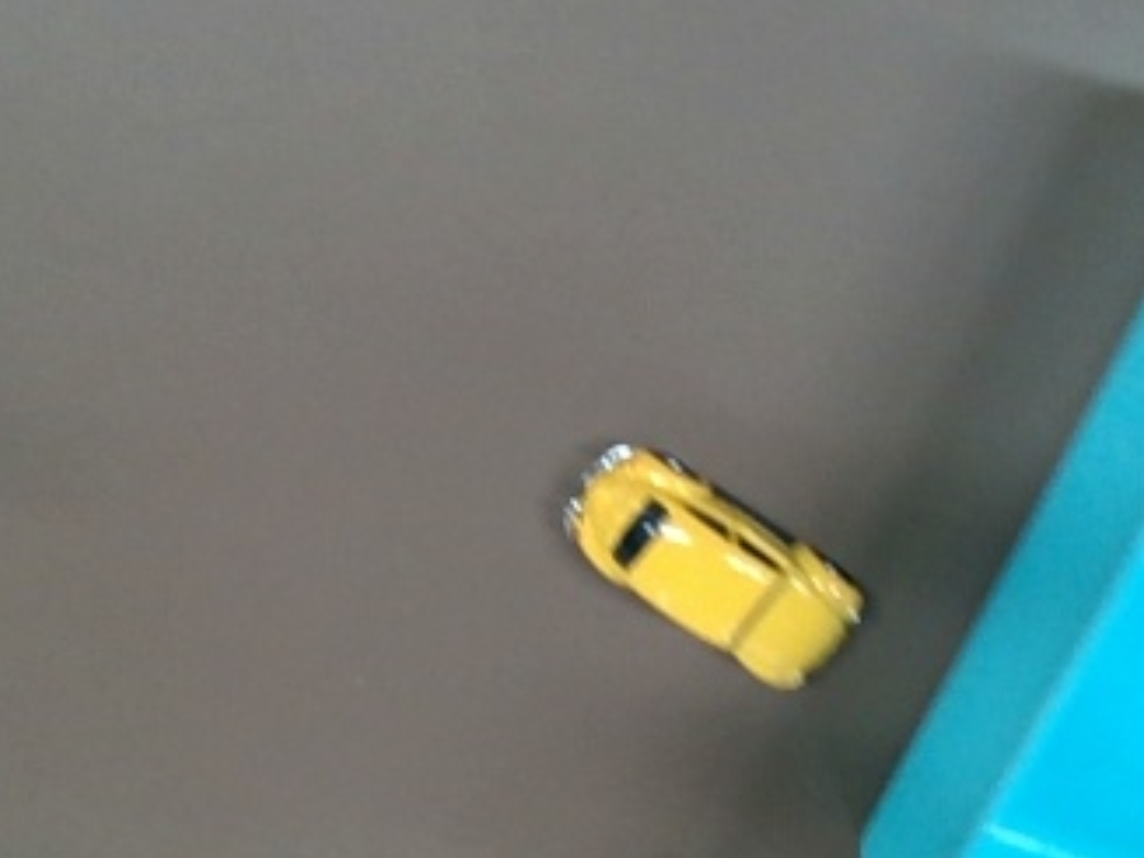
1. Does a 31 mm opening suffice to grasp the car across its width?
No
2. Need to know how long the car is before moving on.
108 mm.
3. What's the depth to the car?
It's 460 mm away.
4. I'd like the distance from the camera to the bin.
Roughly 521 mm.
